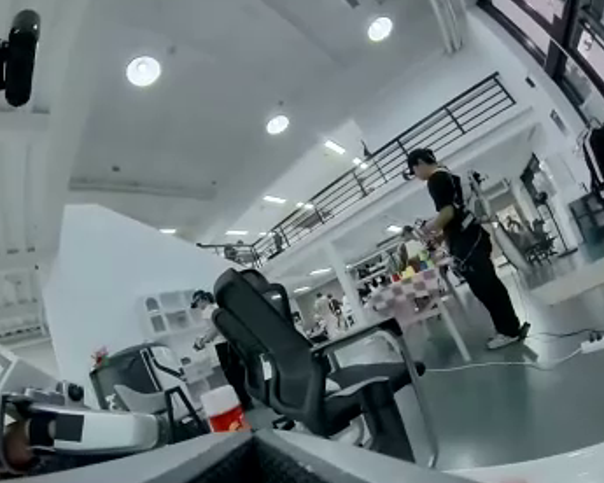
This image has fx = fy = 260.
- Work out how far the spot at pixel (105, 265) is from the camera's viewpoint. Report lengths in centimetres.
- 296.6 centimetres
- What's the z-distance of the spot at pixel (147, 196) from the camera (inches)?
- 241.3 inches
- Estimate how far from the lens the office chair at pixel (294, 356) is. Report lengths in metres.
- 0.800 metres
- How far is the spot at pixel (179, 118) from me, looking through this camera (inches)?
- 198.0 inches
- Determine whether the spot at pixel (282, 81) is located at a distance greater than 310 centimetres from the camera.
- yes
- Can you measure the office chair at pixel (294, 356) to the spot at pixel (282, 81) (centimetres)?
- 580.3 centimetres
